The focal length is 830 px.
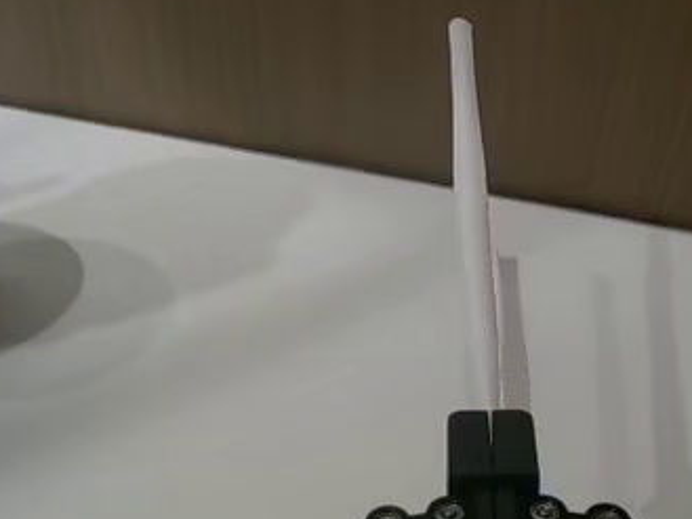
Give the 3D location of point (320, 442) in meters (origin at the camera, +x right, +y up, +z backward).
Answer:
(-0.008, -0.058, -0.259)

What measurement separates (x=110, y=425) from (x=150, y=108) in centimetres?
20.3

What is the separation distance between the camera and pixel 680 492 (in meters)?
0.24

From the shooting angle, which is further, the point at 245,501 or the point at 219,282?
the point at 219,282

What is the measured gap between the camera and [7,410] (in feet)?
0.88

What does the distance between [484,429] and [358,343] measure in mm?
137

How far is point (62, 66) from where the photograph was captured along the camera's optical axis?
1.398 ft

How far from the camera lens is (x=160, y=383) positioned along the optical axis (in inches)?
11.02

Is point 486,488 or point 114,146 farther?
point 114,146

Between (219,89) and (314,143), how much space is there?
0.05 m

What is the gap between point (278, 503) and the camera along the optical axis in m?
0.24

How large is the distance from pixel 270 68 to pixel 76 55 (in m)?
0.10

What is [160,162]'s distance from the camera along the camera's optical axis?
1.328 feet

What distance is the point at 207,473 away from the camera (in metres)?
0.25

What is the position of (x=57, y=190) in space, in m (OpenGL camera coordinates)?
(-0.126, 0.030, -0.382)

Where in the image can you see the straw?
[474, 217]

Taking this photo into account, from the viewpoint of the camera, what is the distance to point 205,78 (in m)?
0.40

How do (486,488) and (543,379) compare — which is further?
(543,379)
